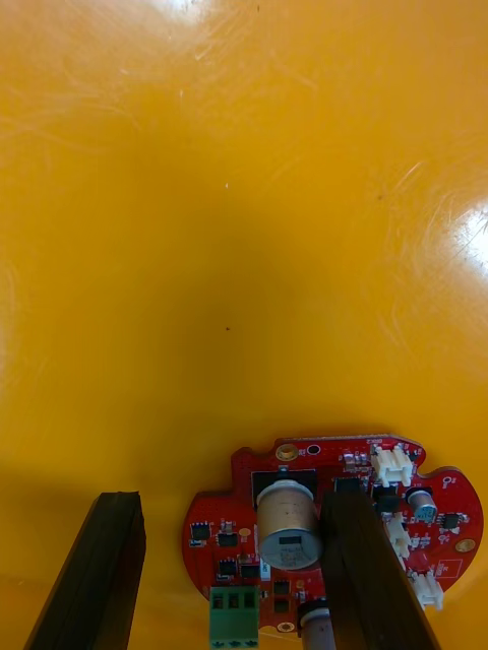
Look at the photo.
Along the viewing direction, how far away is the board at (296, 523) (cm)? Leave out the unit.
9.5
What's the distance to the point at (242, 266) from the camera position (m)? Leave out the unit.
0.089
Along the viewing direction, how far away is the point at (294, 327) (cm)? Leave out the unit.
9.7
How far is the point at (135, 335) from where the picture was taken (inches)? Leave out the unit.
3.6
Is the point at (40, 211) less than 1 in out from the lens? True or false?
False.
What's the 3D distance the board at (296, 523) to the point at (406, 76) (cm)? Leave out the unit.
10.0
